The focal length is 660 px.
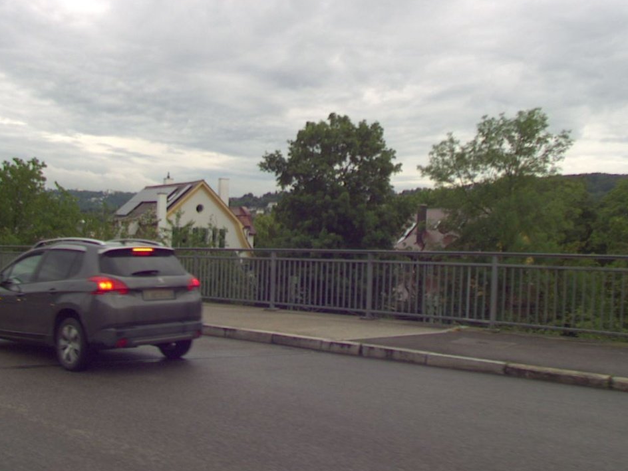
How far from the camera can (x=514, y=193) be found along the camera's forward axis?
121 ft

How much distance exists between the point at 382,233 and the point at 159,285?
26.2m

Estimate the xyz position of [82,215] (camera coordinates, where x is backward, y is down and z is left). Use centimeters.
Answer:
(-3654, -113, 1309)

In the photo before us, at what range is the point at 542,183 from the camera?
36.4 meters

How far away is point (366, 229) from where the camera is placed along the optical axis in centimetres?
3238

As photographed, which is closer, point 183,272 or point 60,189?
point 183,272

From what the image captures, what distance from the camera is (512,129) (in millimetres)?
35282

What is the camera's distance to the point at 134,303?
6.81 metres

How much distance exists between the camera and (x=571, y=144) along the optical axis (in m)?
36.8

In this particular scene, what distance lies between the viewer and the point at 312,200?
32166 millimetres

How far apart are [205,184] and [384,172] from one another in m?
17.7

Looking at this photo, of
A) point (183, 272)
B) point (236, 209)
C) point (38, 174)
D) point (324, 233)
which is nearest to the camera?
point (183, 272)

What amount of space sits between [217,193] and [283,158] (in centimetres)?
1488

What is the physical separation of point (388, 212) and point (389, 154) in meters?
3.26

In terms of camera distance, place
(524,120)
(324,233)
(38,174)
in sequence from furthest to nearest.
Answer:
(524,120), (38,174), (324,233)

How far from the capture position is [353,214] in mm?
31823

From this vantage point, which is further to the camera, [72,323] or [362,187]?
[362,187]

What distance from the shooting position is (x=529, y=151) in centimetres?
3907

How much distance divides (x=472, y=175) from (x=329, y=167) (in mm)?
8681

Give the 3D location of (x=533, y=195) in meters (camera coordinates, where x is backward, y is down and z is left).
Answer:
(-37.24, -2.13, -11.92)

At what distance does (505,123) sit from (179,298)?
33.6 metres

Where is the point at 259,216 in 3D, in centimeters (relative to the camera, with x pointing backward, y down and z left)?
(-7350, -205, 610)

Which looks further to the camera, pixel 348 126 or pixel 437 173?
pixel 437 173
